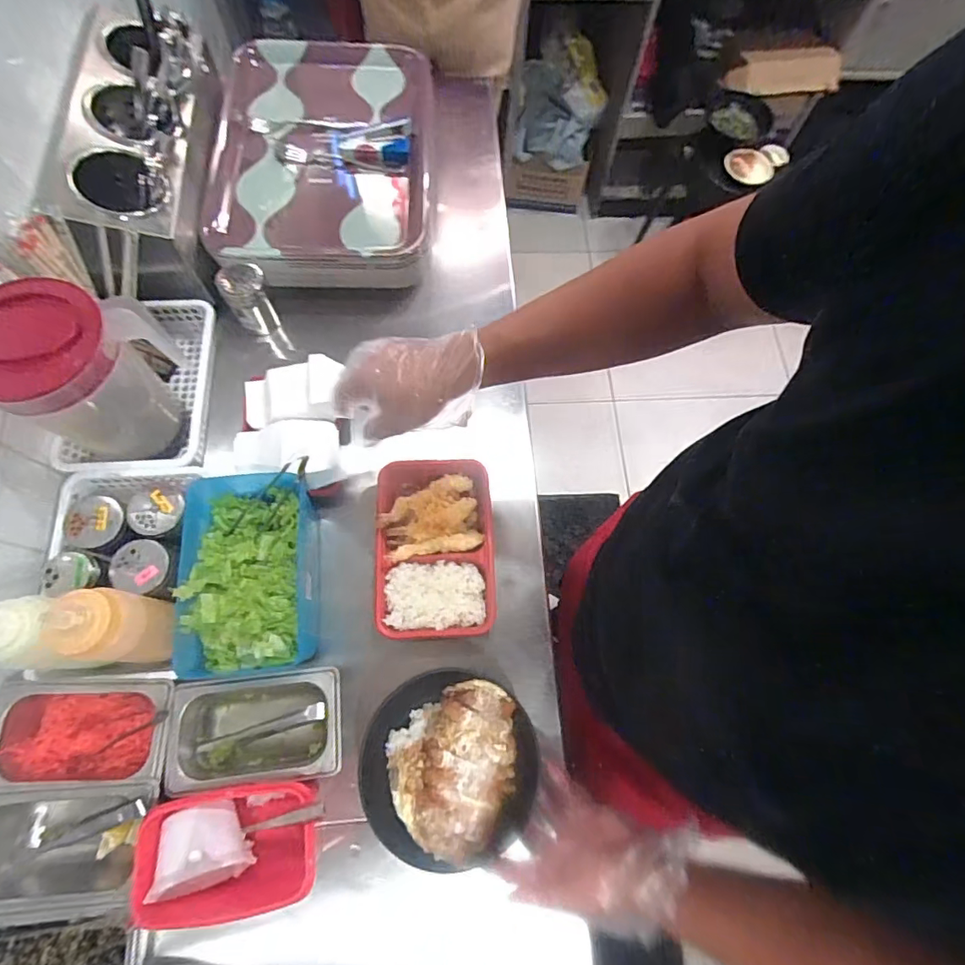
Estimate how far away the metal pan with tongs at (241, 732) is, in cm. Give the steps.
Endpoints: (167, 743), (341, 720)
True size: about 18.8 cm
Apparent size = sqrt((341 - 167)^2 + (743 - 720)^2) = 176 px
Focal length: about 510 px
Depth = focal length * true size / apparent size = 510 * 18.8 / 176 = 54.5 cm
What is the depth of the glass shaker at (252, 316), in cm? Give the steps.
Endpoints: (238, 262), (280, 361)
True size: about 16.3 cm
Apparent size = sqrt((280 - 238)^2 + (361 - 262)^2) = 108 px
Depth = focal length * true size / apparent size = 510 * 16.3 / 108 = 77.0 cm
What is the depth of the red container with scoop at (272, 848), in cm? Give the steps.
Endpoints: (133, 855), (317, 855)
True size: about 18.5 cm
Apparent size = 317 - 133 = 184 px
Depth = focal length * true size / apparent size = 510 * 18.5 / 184 = 51.3 cm
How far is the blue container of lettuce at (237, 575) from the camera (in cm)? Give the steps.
Endpoints: (239, 474), (239, 676)
True size: about 22.5 cm
Apparent size = 676 - 474 = 202 px
Depth = focal length * true size / apparent size = 510 * 22.5 / 202 = 56.8 cm
